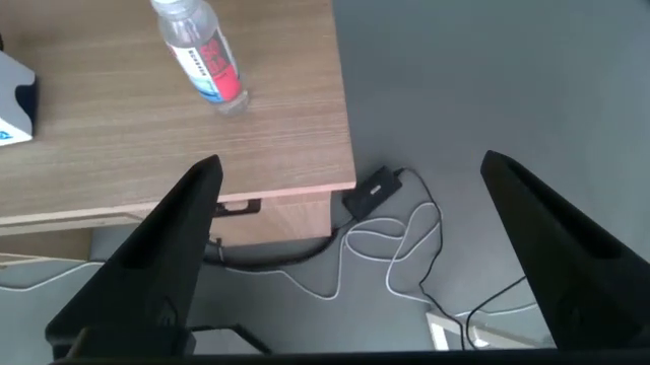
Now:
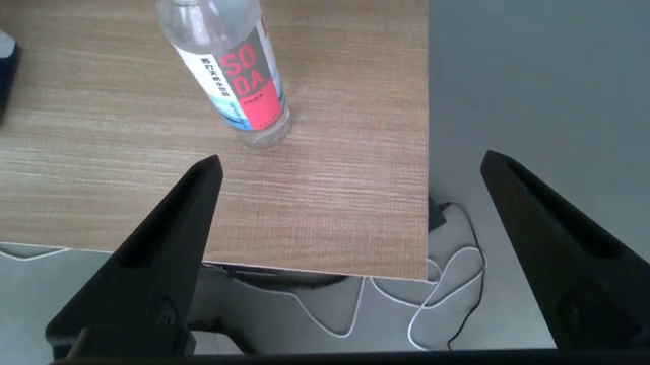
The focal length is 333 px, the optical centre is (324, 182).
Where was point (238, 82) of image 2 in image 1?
[211, 65]
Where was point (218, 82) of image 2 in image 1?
[199, 66]
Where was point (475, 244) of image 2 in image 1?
[430, 200]
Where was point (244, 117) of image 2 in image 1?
[216, 90]
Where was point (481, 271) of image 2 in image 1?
[439, 221]
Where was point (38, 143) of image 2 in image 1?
[66, 141]
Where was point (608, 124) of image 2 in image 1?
[521, 82]
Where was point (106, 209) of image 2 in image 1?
[127, 177]
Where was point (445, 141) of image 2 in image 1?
[390, 118]
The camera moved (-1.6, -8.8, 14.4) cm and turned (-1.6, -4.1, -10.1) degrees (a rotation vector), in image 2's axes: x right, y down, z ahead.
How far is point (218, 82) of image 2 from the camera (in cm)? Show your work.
Match in image 1: (199, 66)
Lens distortion: small
Without the rotation = (199, 66) rotated by (1.6, 4.1, 10.1) degrees = (247, 40)
Parallax in y = 40 − 82 = -42 px
Pixels from centre = 40 − 182 = -142 px
Depth = (focal length × move down − pixels from centre × move ahead) / parallax = (333 × (-8.8) − (-142) × 14.4) / (-42) = (-2930.4 − (-2044.8)) / (-42) = -885.6 / (-42) = 21.1 cm
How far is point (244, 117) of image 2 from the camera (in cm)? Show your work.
Match in image 1: (216, 90)
Lens distortion: small
Without the rotation = (216, 90) rotated by (1.6, 4.1, 10.1) degrees = (259, 66)
Parallax in y = 66 − 117 = -51 px
Pixels from centre = 66 − 182 = -116 px
Depth = (focal length × move down − pixels from centre × move ahead) / parallax = (333 × (-8.8) − (-116) × 14.4) / (-51) = (-2930.4 − (-1670.4)) / (-51) = -1260 / (-51) = 24.7 cm
